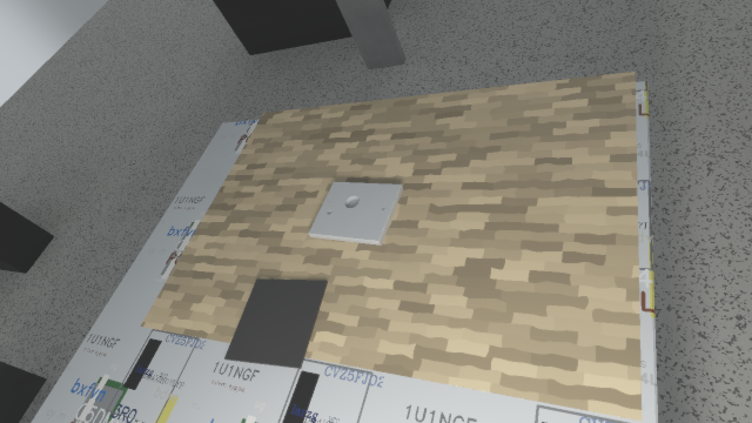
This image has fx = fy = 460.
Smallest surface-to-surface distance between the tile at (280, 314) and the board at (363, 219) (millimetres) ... 60 millimeters
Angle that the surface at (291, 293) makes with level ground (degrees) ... 0°
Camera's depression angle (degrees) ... 46°
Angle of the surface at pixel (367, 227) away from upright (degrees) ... 90°
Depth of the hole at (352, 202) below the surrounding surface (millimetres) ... 7 millimeters
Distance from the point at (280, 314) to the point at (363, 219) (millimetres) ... 159 millimeters
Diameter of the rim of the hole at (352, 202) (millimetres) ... 21 millimeters
